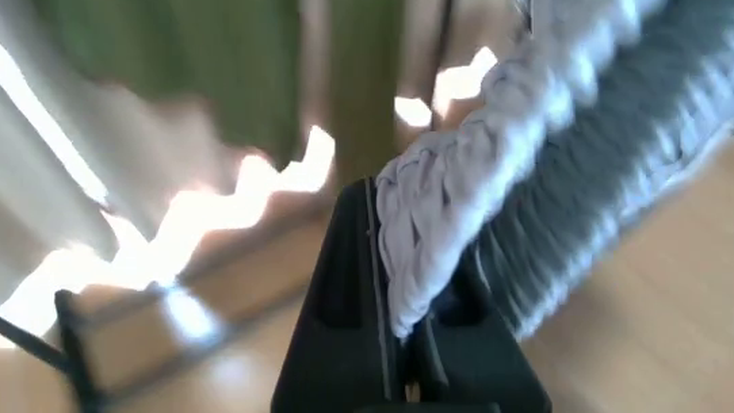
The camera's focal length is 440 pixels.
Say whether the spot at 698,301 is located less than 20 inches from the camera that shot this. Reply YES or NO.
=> NO
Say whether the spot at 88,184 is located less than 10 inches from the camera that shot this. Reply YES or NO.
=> NO
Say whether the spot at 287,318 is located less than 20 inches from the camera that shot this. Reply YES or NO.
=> NO
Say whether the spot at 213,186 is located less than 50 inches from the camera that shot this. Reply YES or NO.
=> YES
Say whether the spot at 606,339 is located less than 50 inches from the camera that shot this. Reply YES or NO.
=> YES
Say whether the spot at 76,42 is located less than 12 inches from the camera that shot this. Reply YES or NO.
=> NO
